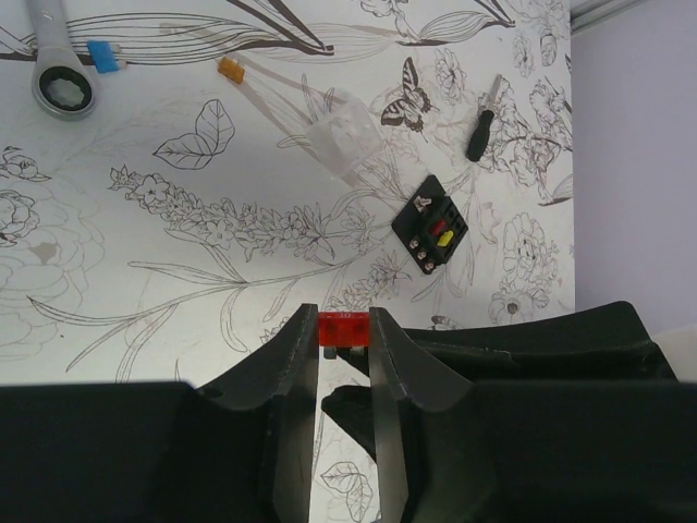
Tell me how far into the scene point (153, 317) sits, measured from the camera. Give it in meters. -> 0.284 meters or so.
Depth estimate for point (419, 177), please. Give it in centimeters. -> Maybe 44.8 centimeters.
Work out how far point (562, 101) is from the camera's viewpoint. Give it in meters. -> Looks like 0.651 meters.
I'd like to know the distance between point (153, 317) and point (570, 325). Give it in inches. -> It's about 9.8 inches.
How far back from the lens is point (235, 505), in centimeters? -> Around 6.1 centimeters.
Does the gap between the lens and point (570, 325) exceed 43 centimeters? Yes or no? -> no
